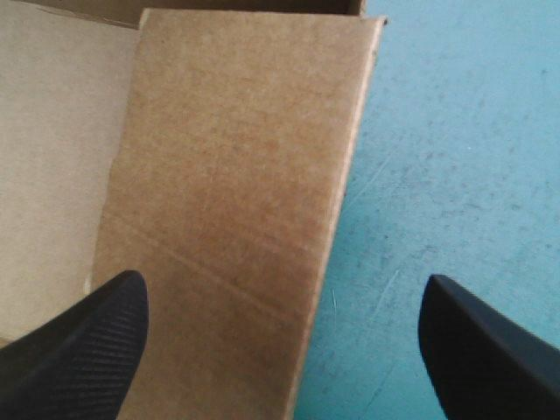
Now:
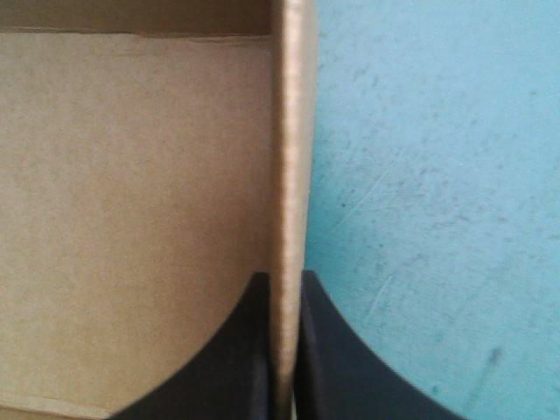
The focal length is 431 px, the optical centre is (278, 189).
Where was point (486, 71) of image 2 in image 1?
[493, 48]
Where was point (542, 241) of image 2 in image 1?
[559, 229]
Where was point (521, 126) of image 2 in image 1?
[532, 106]
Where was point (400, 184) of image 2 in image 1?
[405, 170]
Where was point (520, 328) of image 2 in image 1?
[538, 324]
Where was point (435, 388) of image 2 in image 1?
hidden
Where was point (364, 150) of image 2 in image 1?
[365, 135]
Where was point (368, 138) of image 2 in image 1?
[370, 122]
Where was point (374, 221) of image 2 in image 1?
[377, 211]
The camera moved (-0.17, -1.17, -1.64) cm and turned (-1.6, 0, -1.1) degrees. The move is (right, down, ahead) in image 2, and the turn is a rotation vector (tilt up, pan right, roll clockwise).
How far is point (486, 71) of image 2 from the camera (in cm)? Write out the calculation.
Match in image 1: (493, 48)
Lens distortion: small
With the camera's turn undone = (493, 48) rotated by (1.6, 0, 1.1) degrees = (498, 39)
Parallax in y = 39 - 71 = -32 px
Pixels from centre = 39 - 189 = -150 px
Depth = (focal length * move down - pixels from centre * move ahead) / parallax = (431 * (-1.17) - (-150) * (-1.64)) / (-32) = (-504.27 - 246) / (-32) = -750.27 / (-32) = 23.4 cm
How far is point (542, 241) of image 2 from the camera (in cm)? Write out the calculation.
Match in image 1: (559, 229)
Lens distortion: small
With the camera's turn undone = (559, 229) rotated by (1.6, 0, 1.1) degrees = (558, 222)
Parallax in y = 222 - 241 = -19 px
Pixels from centre = 222 - 189 = 33 px
Depth = (focal length * move down - pixels from centre * move ahead) / parallax = (431 * (-1.17) - 33 * (-1.64)) / (-19) = (-504.27 - (-54.12)) / (-19) = -450.15 / (-19) = 23.7 cm
